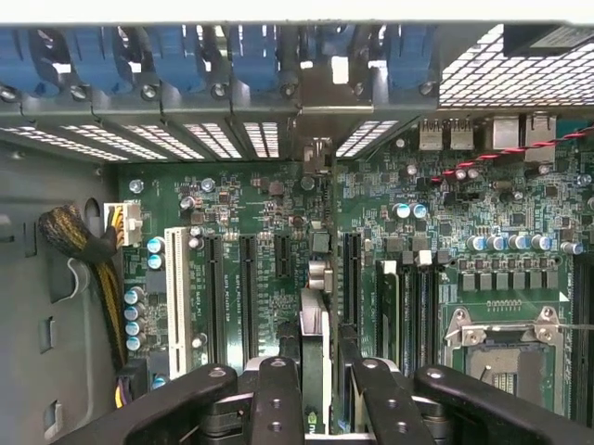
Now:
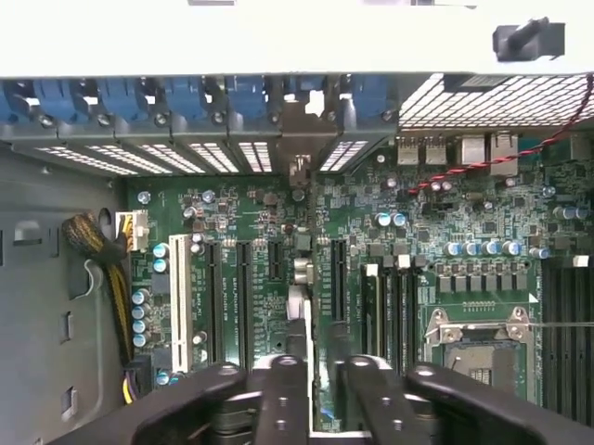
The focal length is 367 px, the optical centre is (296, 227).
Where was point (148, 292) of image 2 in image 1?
[142, 290]
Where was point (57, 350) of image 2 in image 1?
[37, 361]
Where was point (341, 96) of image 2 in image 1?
[370, 65]
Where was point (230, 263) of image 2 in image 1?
[233, 259]
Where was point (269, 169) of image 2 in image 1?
[276, 154]
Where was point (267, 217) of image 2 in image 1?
[273, 208]
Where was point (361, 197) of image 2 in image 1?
[377, 186]
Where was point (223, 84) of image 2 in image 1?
[225, 48]
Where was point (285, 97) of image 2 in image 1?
[301, 65]
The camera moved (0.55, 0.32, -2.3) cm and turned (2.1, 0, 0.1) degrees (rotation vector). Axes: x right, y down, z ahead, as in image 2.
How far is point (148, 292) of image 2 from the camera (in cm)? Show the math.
In image 1: (142, 290)
Lens distortion: small
With the camera's turn undone = (142, 290) rotated by (-2.1, 0, -0.1) degrees = (141, 304)
Disparity in y = 304 - 292 = 12 px
Pixels from centre = 304 - 227 = 77 px
Depth = (focal length * move down - pixels from centre * move ahead) / disparity = (367 * 0.32 - 77 * (-2.3)) / 12 = (117.44 - (-177.1)) / 12 = 294.54 / 12 = 24.5 cm
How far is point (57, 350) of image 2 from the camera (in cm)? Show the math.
In image 1: (37, 361)
Lens distortion: small
With the camera's turn undone = (37, 361) rotated by (-2.1, 0, -0.1) degrees = (34, 377)
Disparity in y = 377 - 350 = 27 px
Pixels from centre = 377 - 227 = 150 px
Depth = (focal length * move down - pixels from centre * move ahead) / disparity = (367 * 0.32 - 150 * (-2.3)) / 27 = (117.44 - (-345)) / 27 = 462.44 / 27 = 17.1 cm
